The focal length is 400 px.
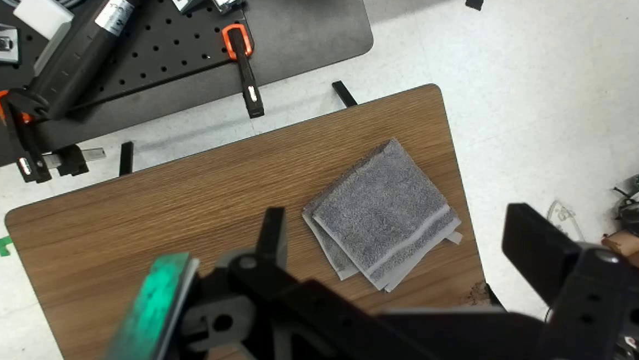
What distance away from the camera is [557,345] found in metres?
0.075

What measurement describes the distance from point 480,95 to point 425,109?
0.779 m

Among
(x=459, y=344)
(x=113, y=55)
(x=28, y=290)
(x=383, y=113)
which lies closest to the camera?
(x=459, y=344)

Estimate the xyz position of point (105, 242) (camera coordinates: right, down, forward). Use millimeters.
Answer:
(-295, 86, 569)

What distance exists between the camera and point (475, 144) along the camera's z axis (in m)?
1.305

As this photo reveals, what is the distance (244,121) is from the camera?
1278 millimetres

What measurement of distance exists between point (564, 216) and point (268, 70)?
1.292 metres

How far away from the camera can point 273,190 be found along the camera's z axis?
595 millimetres

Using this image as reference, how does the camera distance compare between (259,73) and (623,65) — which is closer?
(259,73)

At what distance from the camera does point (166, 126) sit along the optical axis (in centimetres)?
123.4

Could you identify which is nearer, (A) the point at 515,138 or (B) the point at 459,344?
(B) the point at 459,344

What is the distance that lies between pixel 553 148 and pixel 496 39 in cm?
41.7

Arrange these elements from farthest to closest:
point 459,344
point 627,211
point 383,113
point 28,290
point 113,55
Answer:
point 627,211 > point 28,290 > point 383,113 > point 113,55 > point 459,344

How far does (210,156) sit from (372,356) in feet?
1.737

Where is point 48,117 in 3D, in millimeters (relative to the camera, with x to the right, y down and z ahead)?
(-305, -70, 464)

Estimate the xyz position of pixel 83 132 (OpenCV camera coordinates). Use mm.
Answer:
(-296, -60, 515)

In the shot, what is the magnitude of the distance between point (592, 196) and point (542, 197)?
0.659 feet

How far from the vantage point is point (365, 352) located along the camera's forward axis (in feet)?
0.249

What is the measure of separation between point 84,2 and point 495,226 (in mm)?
1286

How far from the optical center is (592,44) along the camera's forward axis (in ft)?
4.290

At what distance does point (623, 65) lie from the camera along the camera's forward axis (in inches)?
52.61

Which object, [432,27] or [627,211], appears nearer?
[432,27]

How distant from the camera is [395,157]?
1.989ft
